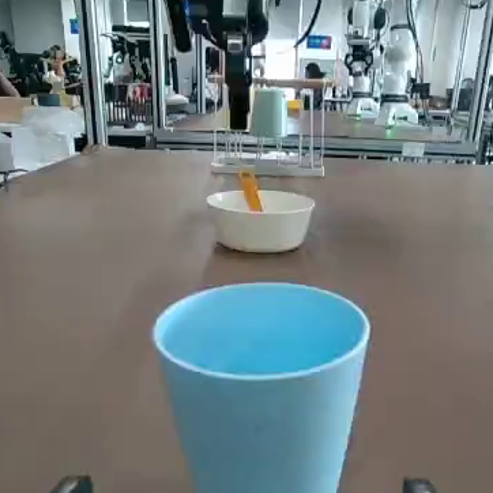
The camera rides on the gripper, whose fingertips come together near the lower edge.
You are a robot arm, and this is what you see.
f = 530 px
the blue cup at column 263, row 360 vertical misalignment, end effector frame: 0.02 meters up
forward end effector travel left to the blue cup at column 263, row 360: 0.08 meters
